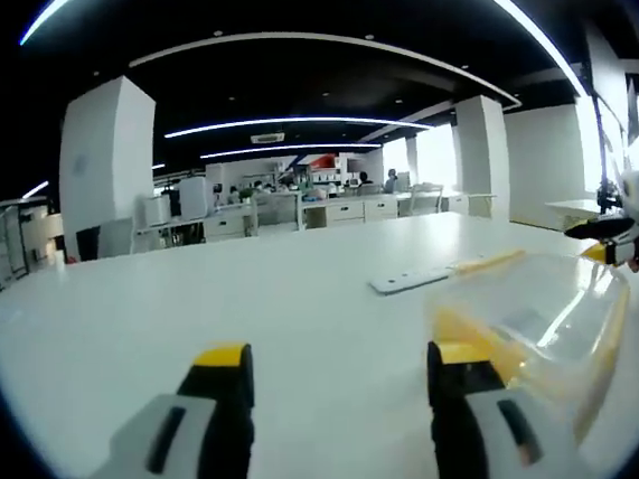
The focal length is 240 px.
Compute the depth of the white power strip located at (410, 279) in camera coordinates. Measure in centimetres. 34.6 cm
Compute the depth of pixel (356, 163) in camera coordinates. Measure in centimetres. 605.5 cm
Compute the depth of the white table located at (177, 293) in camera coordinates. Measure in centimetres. 37.6 cm
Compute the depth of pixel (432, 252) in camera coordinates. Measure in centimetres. 47.6 cm
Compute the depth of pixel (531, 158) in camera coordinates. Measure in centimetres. 334.3 cm
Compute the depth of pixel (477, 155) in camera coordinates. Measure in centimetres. 358.9 cm
